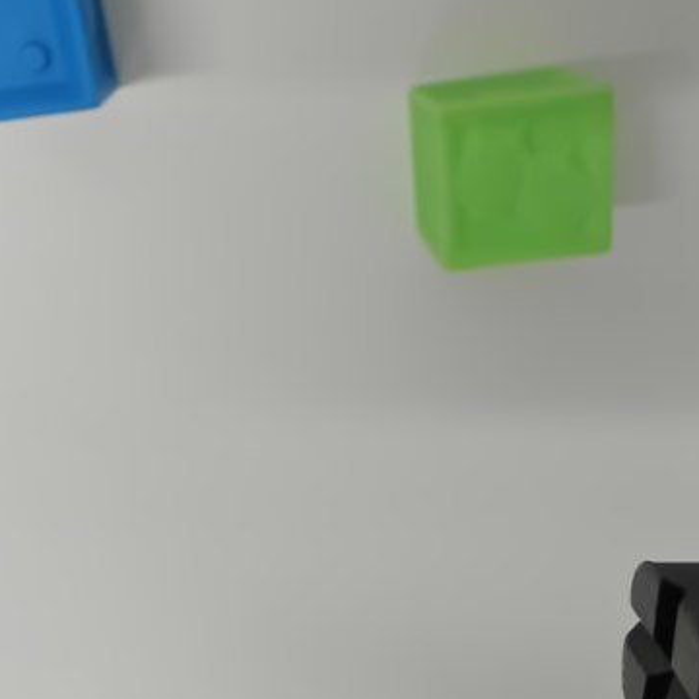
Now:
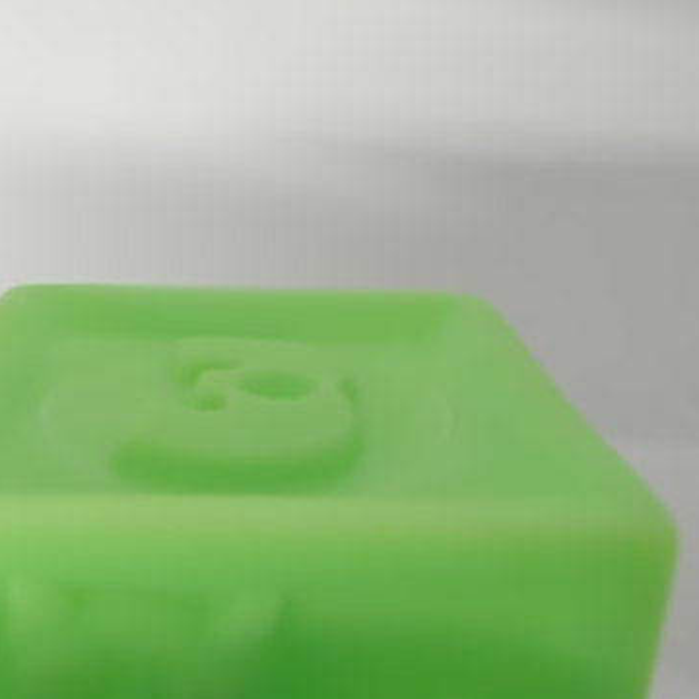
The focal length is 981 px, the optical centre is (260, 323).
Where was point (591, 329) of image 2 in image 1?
[682, 125]
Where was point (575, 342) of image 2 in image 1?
[674, 134]
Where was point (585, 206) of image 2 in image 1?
[673, 55]
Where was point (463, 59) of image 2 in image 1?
out of view
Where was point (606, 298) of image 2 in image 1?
[689, 106]
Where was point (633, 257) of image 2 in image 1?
out of view
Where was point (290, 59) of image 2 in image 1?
out of view
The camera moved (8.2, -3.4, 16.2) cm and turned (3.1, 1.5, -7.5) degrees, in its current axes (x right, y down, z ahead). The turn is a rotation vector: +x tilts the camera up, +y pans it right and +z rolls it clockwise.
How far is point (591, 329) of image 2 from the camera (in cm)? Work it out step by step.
Same point in image 1: (682, 125)
Lens distortion: small
Without the rotation = (682, 125) rotated by (-3.1, -1.5, 7.5) degrees = (667, 235)
Disparity in y = 235 − 329 = -94 px
Pixels from centre = 235 − 323 = -88 px
Depth = (focal length × move down − pixels from centre × move ahead) ÷ disparity = (981 × (-3.4) − (-88) × 16.2) ÷ (-94) = (-3335.4 − (-1425.6)) ÷ (-94) = -1909.8 ÷ (-94) = 20.3 cm
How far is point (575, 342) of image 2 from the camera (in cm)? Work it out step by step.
Same point in image 1: (674, 134)
Lens distortion: small
Without the rotation = (674, 134) rotated by (-3.1, -1.5, 7.5) degrees = (658, 243)
Disparity in y = 243 − 342 = -99 px
Pixels from centre = 243 − 323 = -80 px
Depth = (focal length × move down − pixels from centre × move ahead) ÷ disparity = (981 × (-3.4) − (-80) × 16.2) ÷ (-99) = (-3335.4 − (-1296)) ÷ (-99) = -2039.4 ÷ (-99) = 20.6 cm
